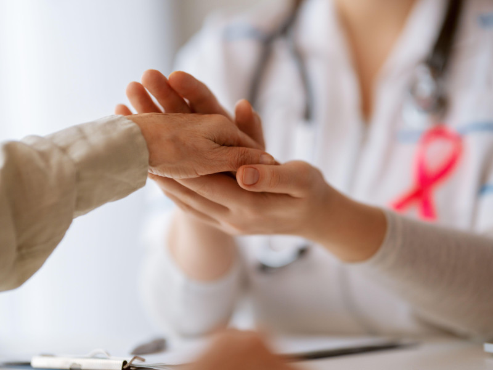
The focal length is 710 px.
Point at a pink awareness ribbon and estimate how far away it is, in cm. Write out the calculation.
Location: (428, 174)
Opposite edges: (401, 211), (449, 129)
Span in pixels = √((449 - 401)² + (211 - 129)²) = 95 px
Actual span ≈ 11.2 cm
Depth = focal length × actual span / span in pixels = 710 × 11.2 / 95 = 83.7 cm
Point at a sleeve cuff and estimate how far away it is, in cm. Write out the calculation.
Location: (105, 160)
Opposite edges: (101, 205), (110, 116)
Span in pixels = √((110 - 101)² + (205 - 116)²) = 89 px
Actual span ≈ 6.7 cm
Depth = focal length × actual span / span in pixels = 710 × 6.7 / 89 = 53.4 cm
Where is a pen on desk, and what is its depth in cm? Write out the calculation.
Location: (347, 351)
Opposite edges: (285, 358), (417, 343)
Span in pixels = √((417 - 285)² + (358 - 343)²) = 133 px
Actual span ≈ 12.6 cm
Depth = focal length × actual span / span in pixels = 710 × 12.6 / 133 = 67.3 cm
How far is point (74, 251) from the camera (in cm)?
112.3
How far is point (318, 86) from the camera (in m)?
0.931
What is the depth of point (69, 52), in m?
1.116
